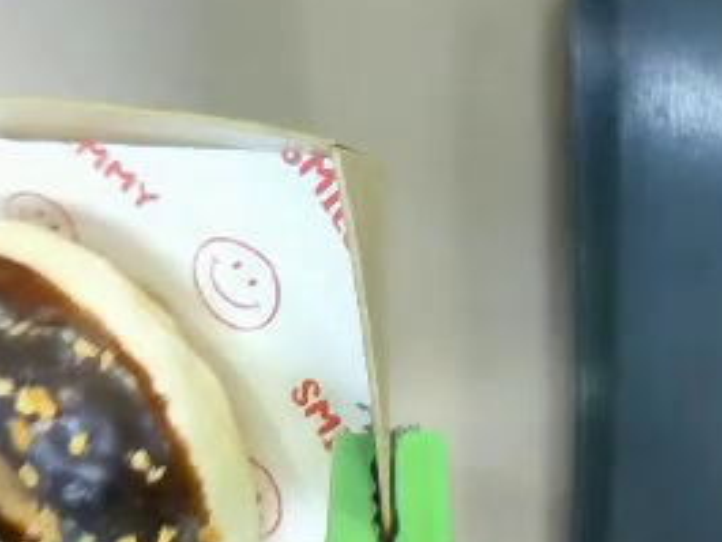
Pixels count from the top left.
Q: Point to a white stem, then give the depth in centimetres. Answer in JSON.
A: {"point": null, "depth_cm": null}
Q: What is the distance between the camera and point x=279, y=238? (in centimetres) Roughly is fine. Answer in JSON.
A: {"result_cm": 15}
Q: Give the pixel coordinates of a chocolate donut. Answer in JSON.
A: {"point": [17, 434]}
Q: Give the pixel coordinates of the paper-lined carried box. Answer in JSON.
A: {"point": [192, 192]}
